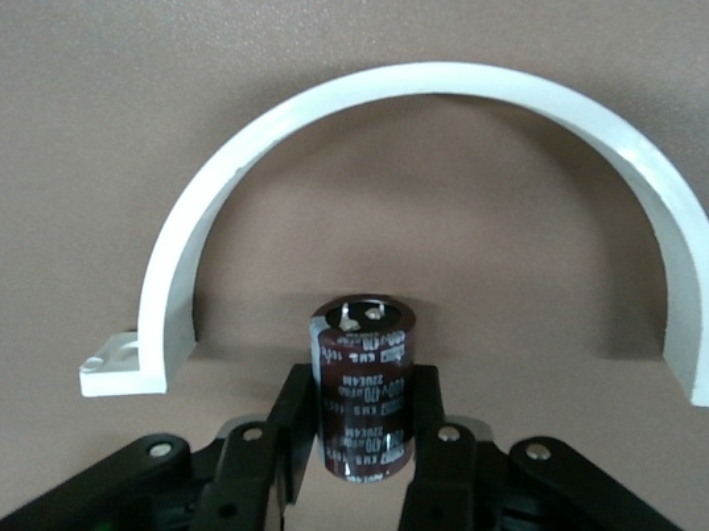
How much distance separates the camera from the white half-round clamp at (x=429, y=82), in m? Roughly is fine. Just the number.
0.12
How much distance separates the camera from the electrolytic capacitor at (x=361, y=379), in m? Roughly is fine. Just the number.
0.13
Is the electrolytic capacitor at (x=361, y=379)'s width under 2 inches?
yep
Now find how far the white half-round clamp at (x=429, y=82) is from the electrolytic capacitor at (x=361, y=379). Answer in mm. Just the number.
77
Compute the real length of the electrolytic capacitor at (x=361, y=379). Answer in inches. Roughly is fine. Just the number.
2
